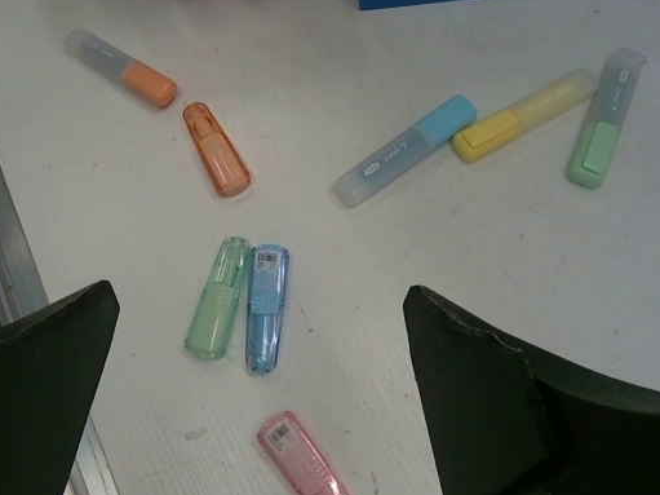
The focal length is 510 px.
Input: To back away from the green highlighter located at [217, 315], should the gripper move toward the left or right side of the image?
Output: right
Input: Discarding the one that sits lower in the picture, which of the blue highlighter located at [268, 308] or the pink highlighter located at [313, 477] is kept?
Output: the blue highlighter
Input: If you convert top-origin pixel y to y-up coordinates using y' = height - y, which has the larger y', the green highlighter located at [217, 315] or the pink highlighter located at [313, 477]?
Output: the green highlighter
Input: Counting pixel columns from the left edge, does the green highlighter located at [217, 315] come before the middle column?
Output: yes
